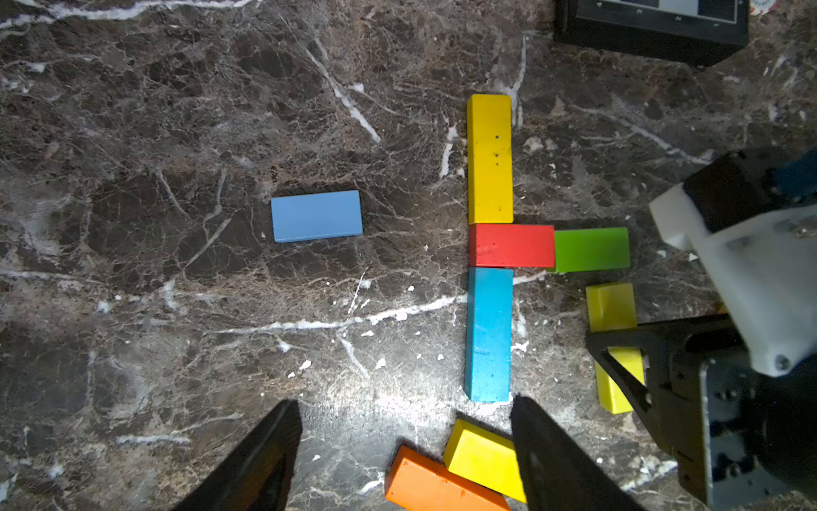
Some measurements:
Determine if the long sky-blue bar at column 489, row 334 is positioned left of the end effector. No
Which is nearer to the fingers' tips: the flat pale-blue block at column 317, row 216 or the short green block at column 592, row 248? Tell me briefly. The flat pale-blue block sits closer.
How far up or down in the gripper frame must the TCP shift to be aligned with the long yellow glossy bar at column 489, row 159, in mm? Tell me briefly. Just 48 mm up.
The gripper needs to line up with the long yellow glossy bar at column 489, row 159; what side-to-side move does that take, in mm? Tell me briefly. It's 64 mm to the right.
State the lateral offset of the short red block at column 512, row 245 with respect to the gripper tips. Answer in mm. Tell me briefly. Looks like 81 mm to the right.
